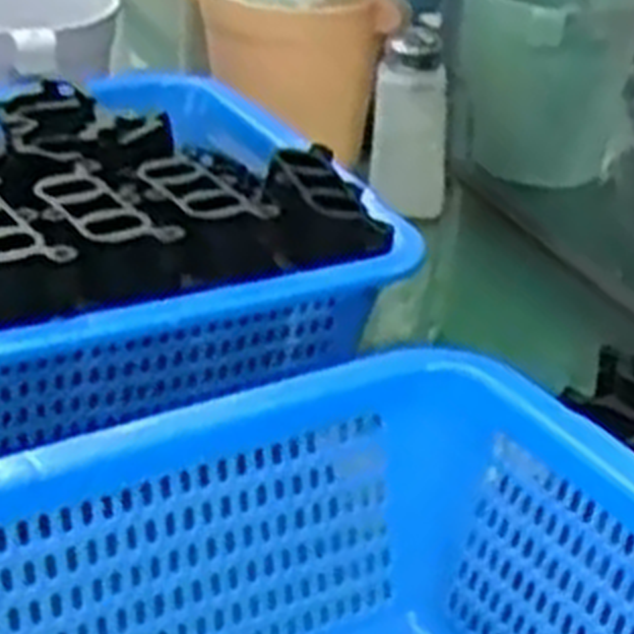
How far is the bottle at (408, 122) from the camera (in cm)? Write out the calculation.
Edge pixels: (411, 24), (407, 218)
Actual size ≈ 13.6 cm
Size in pixels = √((411 − 407)² + (218 − 24)²) = 194 px
Focal length ≈ 1390 px
Distance = focal length × actual size / size in pixels = 1390 × 13.6 / 194 = 97.4 cm
